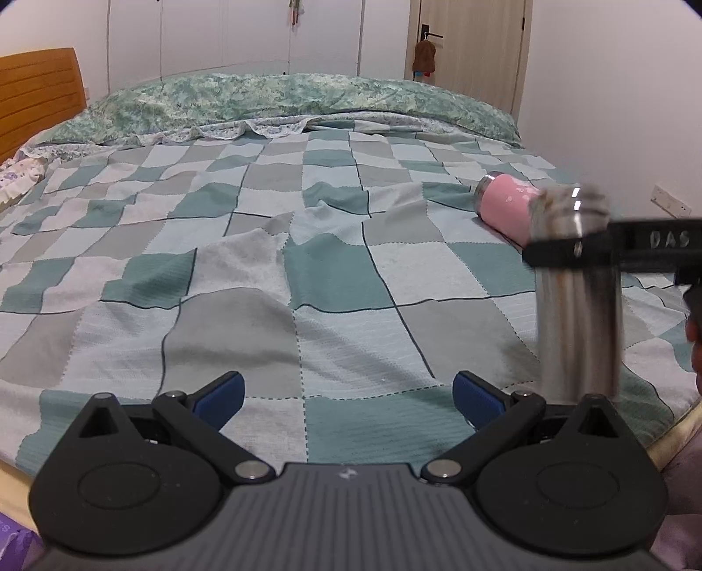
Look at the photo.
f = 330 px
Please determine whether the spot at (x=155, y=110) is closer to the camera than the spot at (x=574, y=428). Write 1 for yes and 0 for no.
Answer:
0
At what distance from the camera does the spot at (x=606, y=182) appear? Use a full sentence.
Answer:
The distance from the camera to the spot at (x=606, y=182) comes out to 1368 mm.
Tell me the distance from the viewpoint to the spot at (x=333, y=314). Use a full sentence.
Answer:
The spot at (x=333, y=314) lies at roughly 266 mm from the camera.
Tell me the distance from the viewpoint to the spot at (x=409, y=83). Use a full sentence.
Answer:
From where the picture was taken, the spot at (x=409, y=83) is about 966 mm away.
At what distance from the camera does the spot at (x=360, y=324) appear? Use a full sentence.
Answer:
The distance from the camera to the spot at (x=360, y=324) is 261 mm.
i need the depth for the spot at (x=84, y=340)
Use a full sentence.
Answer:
Along the camera's viewing axis, the spot at (x=84, y=340) is 207 mm out.
